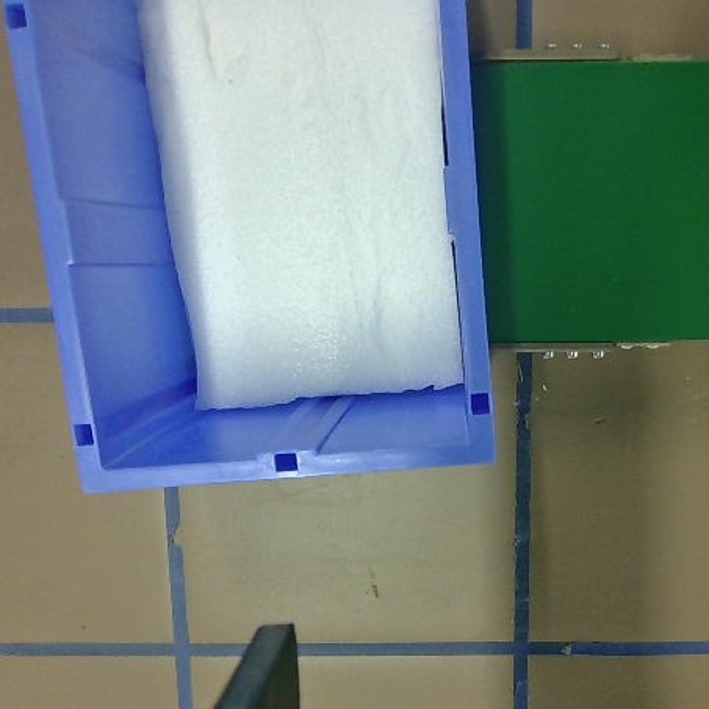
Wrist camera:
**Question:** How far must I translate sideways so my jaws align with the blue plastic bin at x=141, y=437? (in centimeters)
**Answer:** 18.0 left

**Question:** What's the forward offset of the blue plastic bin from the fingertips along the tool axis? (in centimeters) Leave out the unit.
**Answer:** 22.2

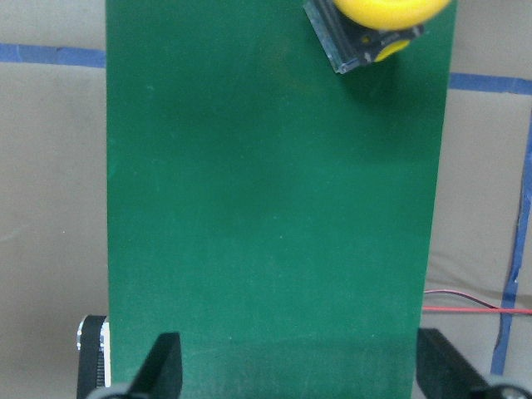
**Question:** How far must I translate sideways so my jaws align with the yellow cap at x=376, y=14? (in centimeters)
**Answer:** 2.1 right

